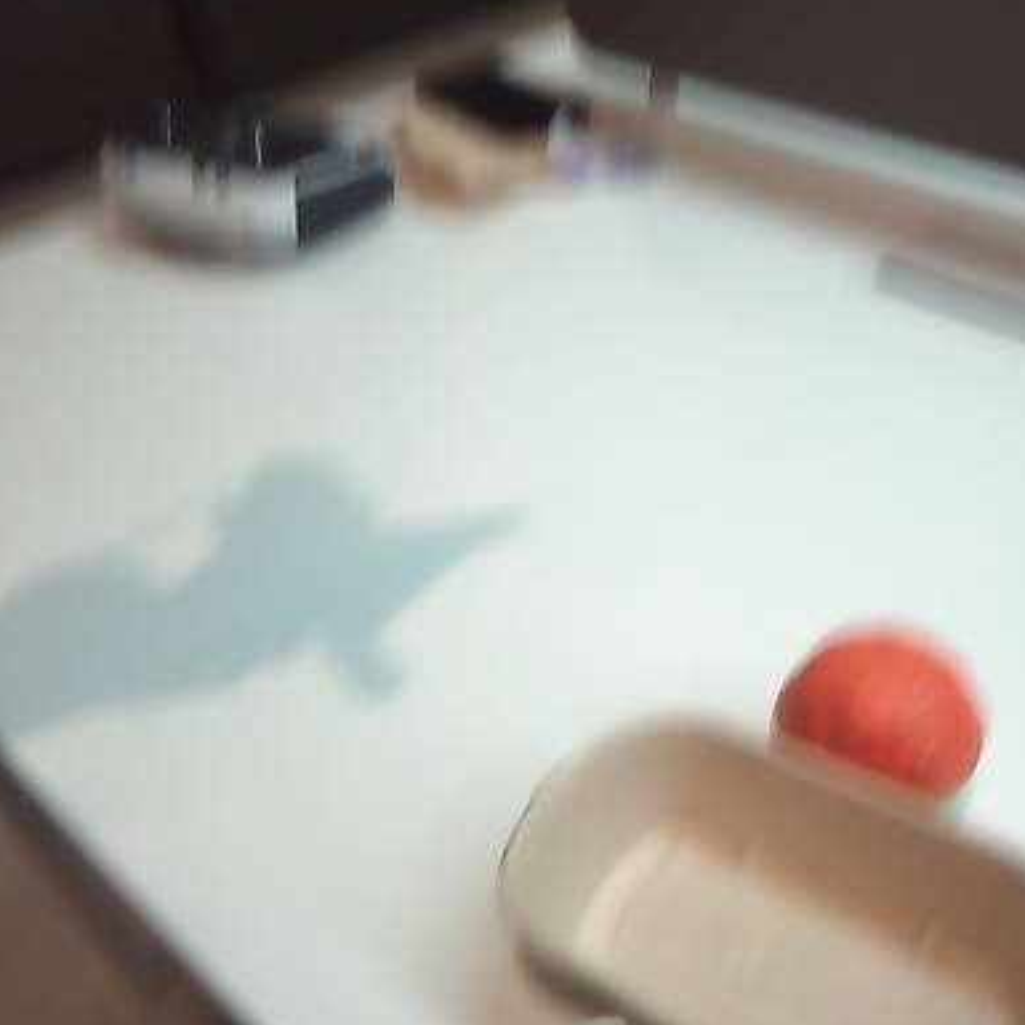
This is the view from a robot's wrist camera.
Question: In this image, is the orange narrower than 0.096 metres?
Answer: yes

Question: Guess how far the lunchbox is from the lens. (in metres)
Answer: 0.418

Question: Report the depth value at the orange. (in metres)
Answer: 0.420

